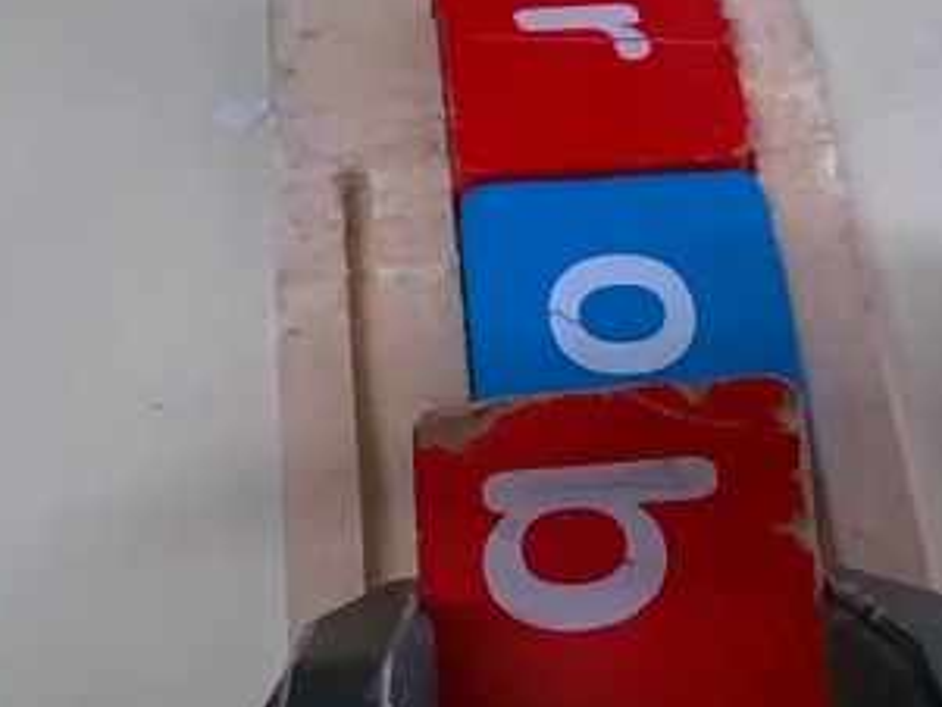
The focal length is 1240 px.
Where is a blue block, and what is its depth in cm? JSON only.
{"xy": [627, 276], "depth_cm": 12.0}
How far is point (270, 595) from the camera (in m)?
0.115
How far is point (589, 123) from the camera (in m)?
0.127
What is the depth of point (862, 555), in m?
0.114
